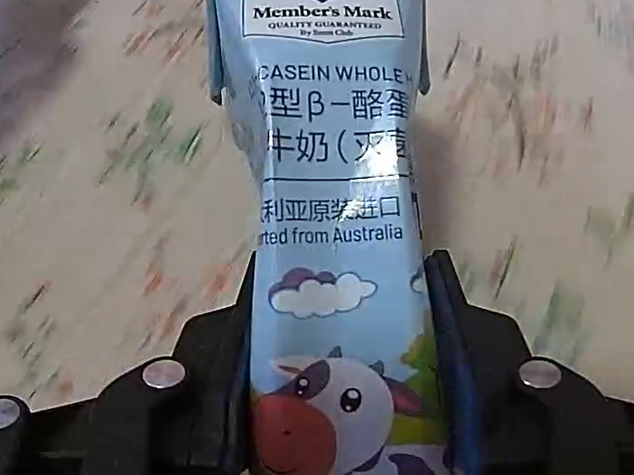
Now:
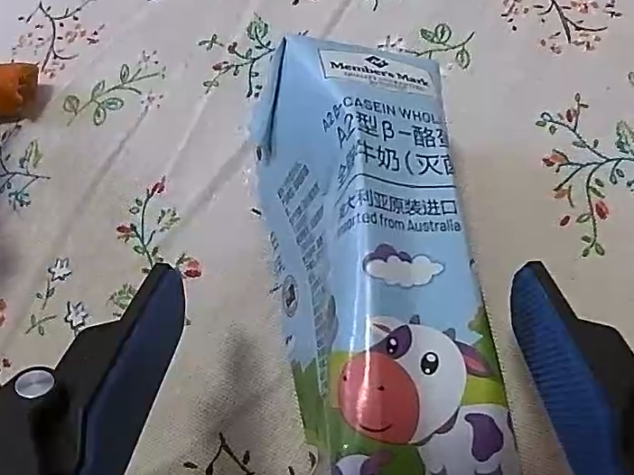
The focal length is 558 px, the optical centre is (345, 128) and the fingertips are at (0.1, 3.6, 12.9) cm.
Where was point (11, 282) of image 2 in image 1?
out of view
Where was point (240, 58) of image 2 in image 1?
[135, 150]
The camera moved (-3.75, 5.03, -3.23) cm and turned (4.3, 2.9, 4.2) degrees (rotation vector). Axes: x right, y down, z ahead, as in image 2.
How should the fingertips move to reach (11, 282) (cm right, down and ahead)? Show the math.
Match in image 1: out of view, so can't triangulate
Estimated depth ≈ 15.7 cm
Right of the camera ≈ -11.1 cm
Down from the camera ≈ 5.1 cm
From the fingertips = (right, down, depth) - fingertips = (-11.1, 5.1, 15.7) - (0.1, 3.6, 12.9) = (-11.2, 1.5, 2.8) cm
Between the fingers? no
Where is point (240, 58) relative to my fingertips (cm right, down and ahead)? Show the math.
Match in image 1: (135, 150)
Lens distortion: small
With the camera's turn undone = (135, 150) rotated by (-4.3, -2.9, -4.2) degrees = (104, 210)
Disparity in y = 210 - 58 = 152 px
Pixels from centre = 210 - 128 = 82 px
Depth = (focal length · move down - pixels from centre · move ahead) / disparity = (558 · 5.03 - 82 · (-3.23)) / 152 = (2806.74 - (-264.86)) / 152 = 3071.6 / 152 = 20.2 cm
Right of the camera = (x - centre x) · depth / focal length = (240 - 345) · 20.2 / 558 = -3.8 cm
Down from the camera = (y - centre y) · depth / focal length = (58 - 128) · 20.2 / 558 = -2.5 cm
From the fingertips = (right, down, depth) - fingertips = (-3.8, -2.5, 20.2) - (0.1, 3.6, 12.9) = (-3.9, -6.1, 7.3) cm
Between the fingers? no
